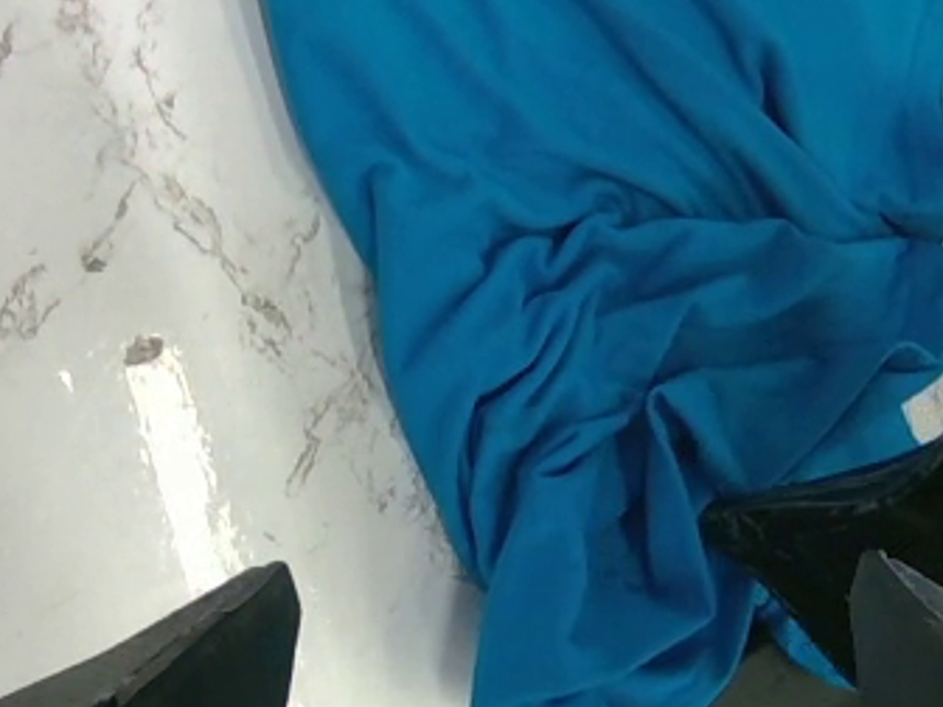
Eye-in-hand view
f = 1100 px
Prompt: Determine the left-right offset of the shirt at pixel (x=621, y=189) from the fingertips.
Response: 1.6 cm to the right

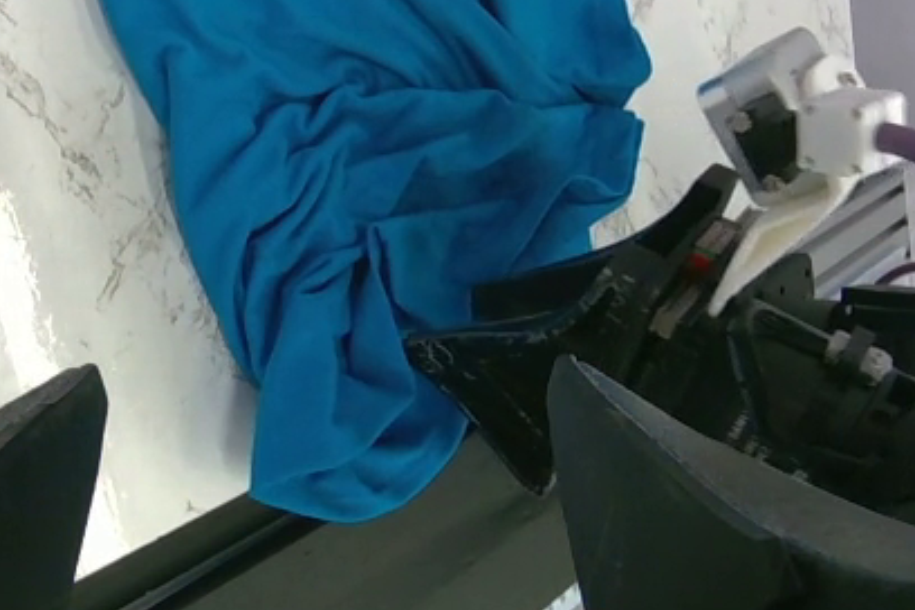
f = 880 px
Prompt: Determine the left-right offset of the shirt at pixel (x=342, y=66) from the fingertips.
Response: 0.7 cm to the right

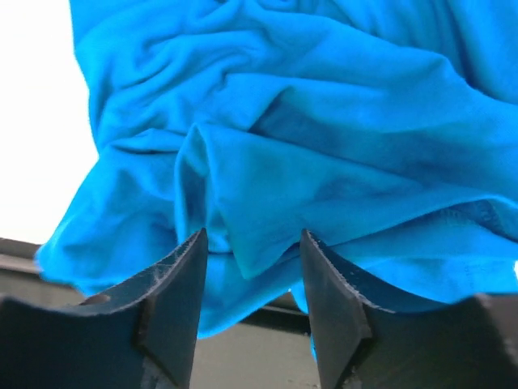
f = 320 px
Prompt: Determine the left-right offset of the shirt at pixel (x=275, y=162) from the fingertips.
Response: 1.0 cm to the right

